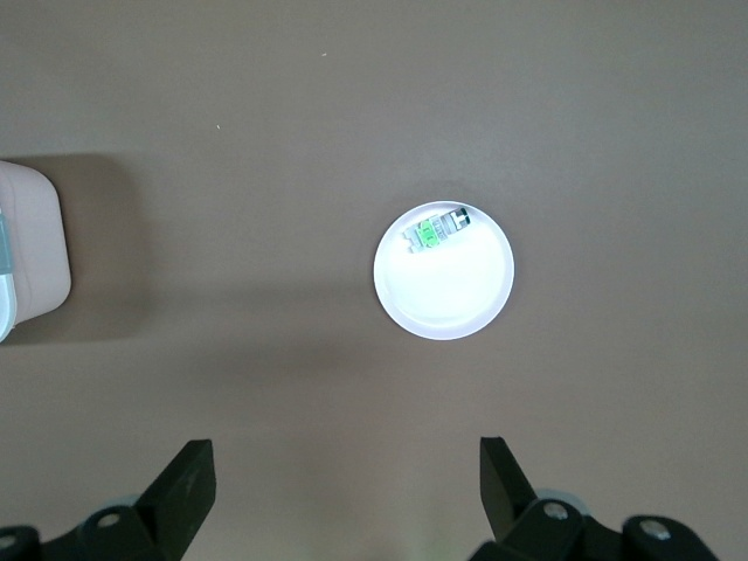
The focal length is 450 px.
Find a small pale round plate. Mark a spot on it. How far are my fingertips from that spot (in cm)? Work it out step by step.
Where the fingertips would meet: at (346, 446), depth ~ 16.4 cm
Small pale round plate: at (445, 291), depth ~ 61.6 cm
Ahead = object depth - fingertip depth = 61.6 - 16.4 = 45.2 cm
Right of the fingertips ~ 10.5 cm
Down from the fingertips ~ -4.7 cm
Distance = sqrt(ahead**2 + right**2 + down**2) = sqrt(45.2**2 + 10.5**2 + (-4.7)**2) = 46.6 cm
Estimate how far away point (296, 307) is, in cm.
62.7
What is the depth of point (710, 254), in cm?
60.0
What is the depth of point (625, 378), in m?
0.627
